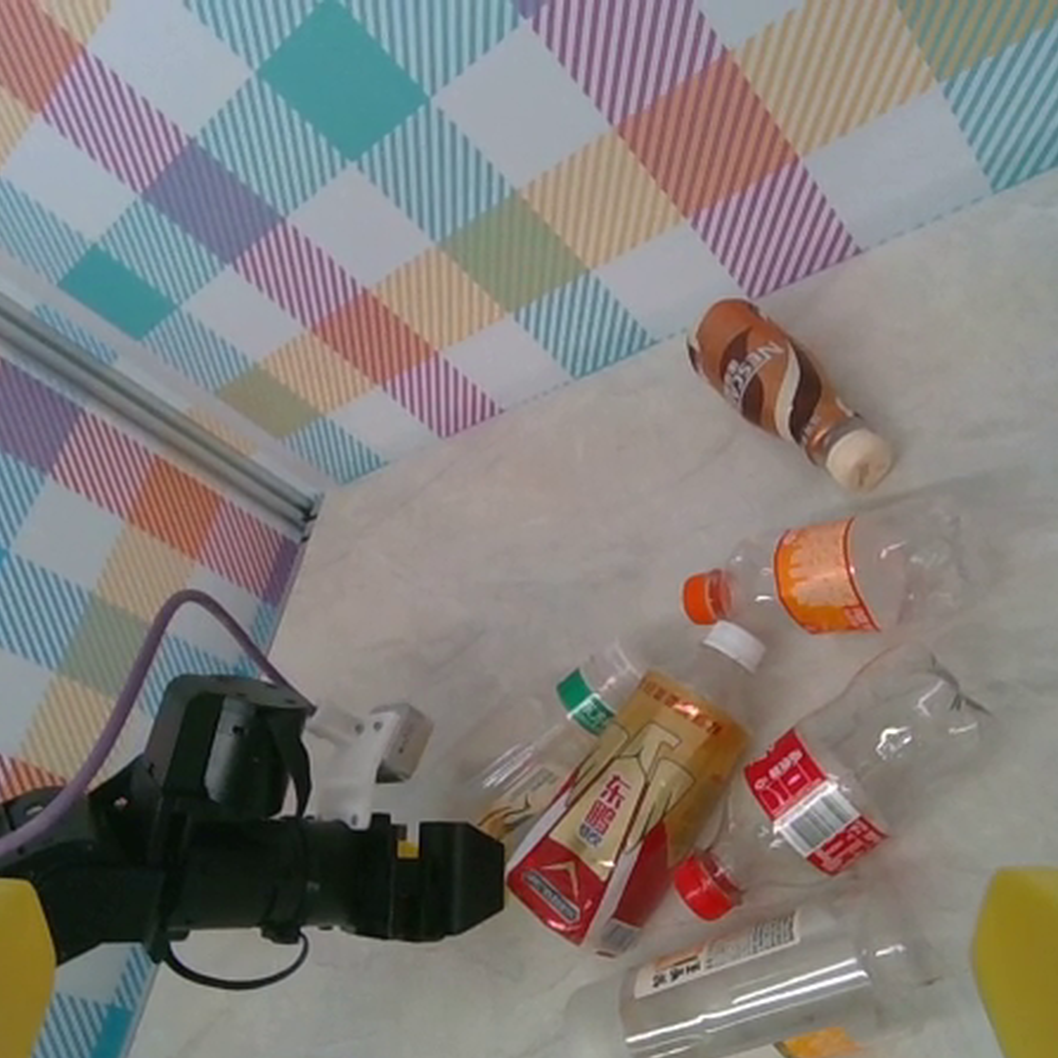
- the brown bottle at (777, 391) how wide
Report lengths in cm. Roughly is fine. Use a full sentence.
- In reality, the brown bottle at (777, 391) is 5 cm wide.
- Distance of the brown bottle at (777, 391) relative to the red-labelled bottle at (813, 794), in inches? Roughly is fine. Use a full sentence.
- The straight-line distance between the red-labelled bottle at (813, 794) and the brown bottle at (777, 391) is 10 in.
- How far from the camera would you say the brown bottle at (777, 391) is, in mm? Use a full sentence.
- The brown bottle at (777, 391) is at a depth of 550 mm.
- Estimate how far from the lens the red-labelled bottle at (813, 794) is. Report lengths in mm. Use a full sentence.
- The depth of the red-labelled bottle at (813, 794) is 398 mm.
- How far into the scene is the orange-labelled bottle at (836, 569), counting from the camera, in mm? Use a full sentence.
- Relative to the camera, the orange-labelled bottle at (836, 569) sits at a depth of 448 mm.
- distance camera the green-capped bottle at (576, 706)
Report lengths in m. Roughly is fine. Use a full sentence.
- In this image, the depth of the green-capped bottle at (576, 706) is roughly 0.54 m.
